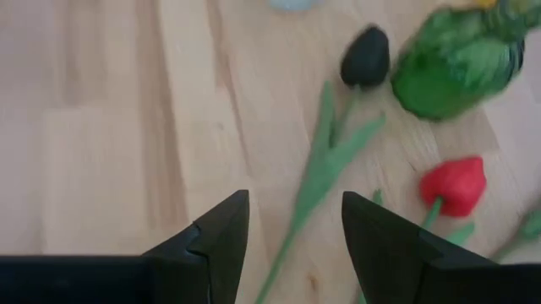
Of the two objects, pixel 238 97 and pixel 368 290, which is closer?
pixel 368 290

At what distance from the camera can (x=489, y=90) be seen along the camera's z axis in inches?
6.39

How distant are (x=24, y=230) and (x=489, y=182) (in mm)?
314

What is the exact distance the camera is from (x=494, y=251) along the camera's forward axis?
18.0 centimetres

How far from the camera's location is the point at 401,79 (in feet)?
0.644

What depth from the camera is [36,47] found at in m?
0.206

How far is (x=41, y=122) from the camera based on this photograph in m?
0.191

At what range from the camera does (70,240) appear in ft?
0.561

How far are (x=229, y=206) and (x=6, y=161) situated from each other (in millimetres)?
192

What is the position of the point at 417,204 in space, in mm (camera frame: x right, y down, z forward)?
(100, 35, 186)

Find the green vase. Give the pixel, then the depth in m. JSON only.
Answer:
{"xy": [461, 59], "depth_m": 0.156}

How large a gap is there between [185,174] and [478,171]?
18.8 centimetres

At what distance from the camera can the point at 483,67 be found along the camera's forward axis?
0.153m

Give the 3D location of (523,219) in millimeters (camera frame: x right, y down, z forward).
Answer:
(173, 46, 186)

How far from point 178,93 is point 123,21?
0.080 meters

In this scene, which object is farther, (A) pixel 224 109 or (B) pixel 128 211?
(A) pixel 224 109

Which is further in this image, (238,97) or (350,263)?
(238,97)

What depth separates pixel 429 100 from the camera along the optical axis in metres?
0.184
